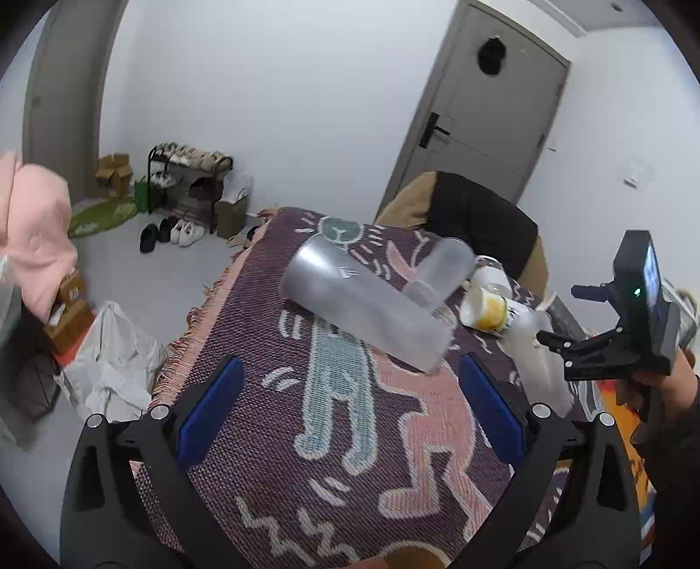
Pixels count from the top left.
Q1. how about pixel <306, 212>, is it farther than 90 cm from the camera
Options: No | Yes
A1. No

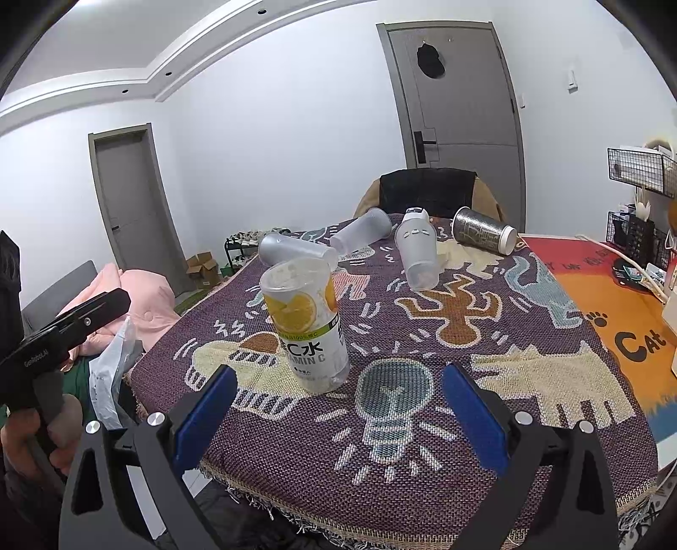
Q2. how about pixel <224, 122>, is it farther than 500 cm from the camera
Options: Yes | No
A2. No

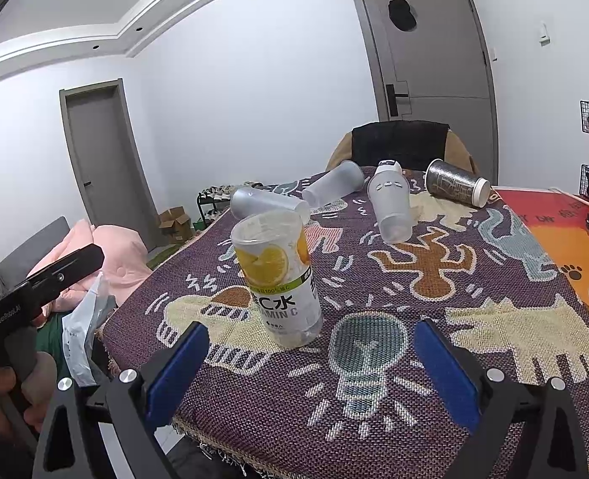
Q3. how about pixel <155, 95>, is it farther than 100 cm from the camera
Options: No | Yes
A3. Yes

